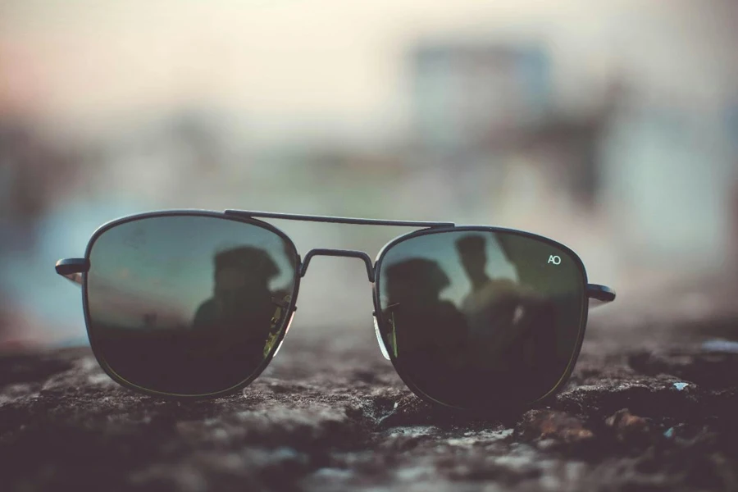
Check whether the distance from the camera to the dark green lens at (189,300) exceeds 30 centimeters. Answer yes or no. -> No
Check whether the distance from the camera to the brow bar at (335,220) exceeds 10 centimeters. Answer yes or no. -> Yes
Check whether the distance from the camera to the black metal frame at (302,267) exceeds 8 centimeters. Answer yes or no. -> Yes
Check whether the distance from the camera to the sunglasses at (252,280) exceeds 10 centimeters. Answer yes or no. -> Yes
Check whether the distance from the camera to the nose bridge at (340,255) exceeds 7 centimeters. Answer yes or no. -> Yes
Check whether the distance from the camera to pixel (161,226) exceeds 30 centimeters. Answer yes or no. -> No
